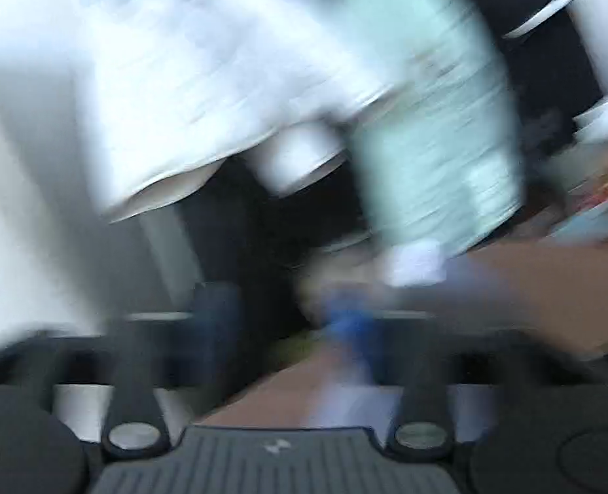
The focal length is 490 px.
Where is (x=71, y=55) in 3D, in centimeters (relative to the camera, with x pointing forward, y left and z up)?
(81.7, 44.2, 35.6)

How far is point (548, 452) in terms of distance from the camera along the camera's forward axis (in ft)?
0.20

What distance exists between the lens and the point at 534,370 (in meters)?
0.08

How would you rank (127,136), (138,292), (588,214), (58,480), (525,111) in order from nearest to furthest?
(58,480), (127,136), (138,292), (525,111), (588,214)

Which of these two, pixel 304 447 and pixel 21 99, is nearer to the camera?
pixel 304 447

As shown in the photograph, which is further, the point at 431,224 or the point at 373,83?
the point at 431,224

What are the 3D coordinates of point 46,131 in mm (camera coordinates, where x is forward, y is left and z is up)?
(794, 466, 201)

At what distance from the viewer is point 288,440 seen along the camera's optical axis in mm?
65

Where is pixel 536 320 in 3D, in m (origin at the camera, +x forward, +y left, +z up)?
(0.504, -0.257, -0.086)

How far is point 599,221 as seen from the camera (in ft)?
5.88

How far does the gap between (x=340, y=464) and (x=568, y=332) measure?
491 millimetres

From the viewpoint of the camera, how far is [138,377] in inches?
3.14

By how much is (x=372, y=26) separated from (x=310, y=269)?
48.2 cm

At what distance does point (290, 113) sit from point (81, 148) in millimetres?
418

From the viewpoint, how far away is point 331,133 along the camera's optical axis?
73.7 cm

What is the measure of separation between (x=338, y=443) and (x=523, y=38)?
1.41 m

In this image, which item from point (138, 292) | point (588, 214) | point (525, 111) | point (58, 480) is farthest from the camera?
point (588, 214)

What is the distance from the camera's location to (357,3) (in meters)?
0.89

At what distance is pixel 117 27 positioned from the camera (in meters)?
0.66

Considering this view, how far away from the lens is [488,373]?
0.287 ft

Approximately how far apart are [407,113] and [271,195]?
30.4 centimetres

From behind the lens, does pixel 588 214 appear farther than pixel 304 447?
Yes

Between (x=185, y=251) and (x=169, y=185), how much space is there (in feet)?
0.58
